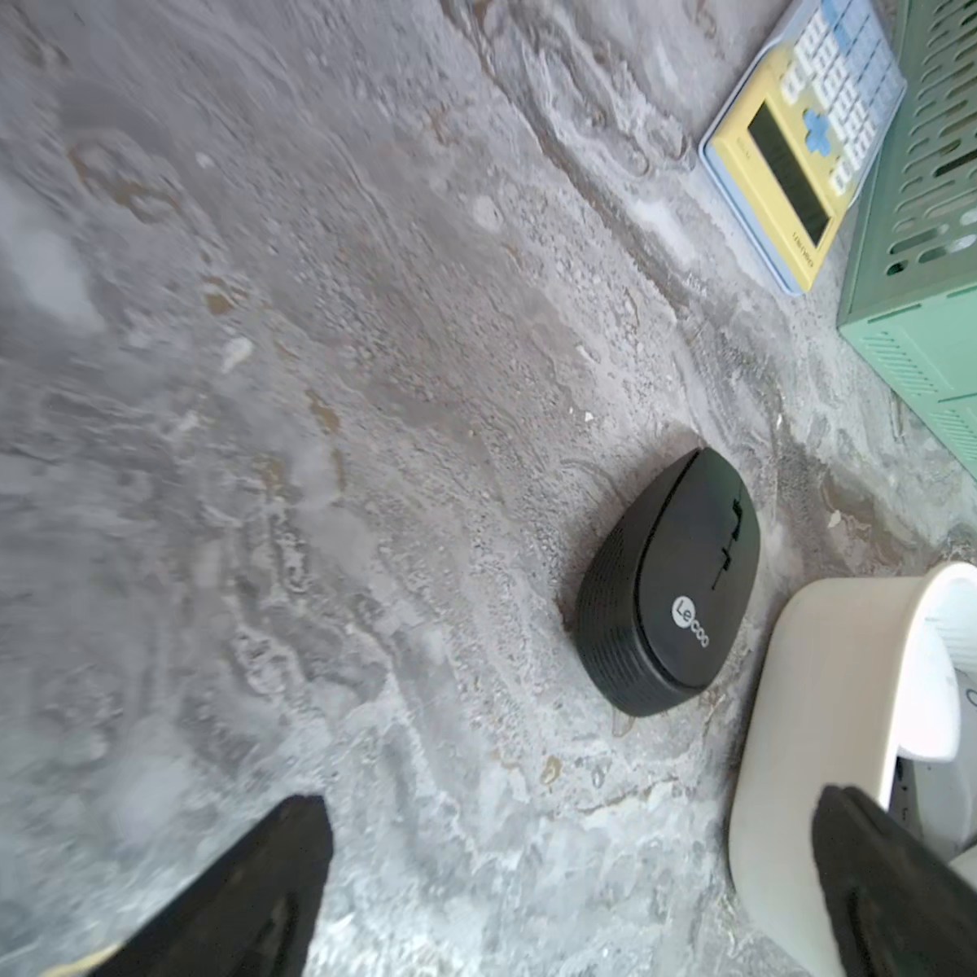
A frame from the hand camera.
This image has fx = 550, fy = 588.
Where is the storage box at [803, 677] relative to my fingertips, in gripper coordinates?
right by 8.9 cm, down by 6.4 cm and forward by 9.7 cm
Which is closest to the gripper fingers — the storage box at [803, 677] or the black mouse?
black mouse
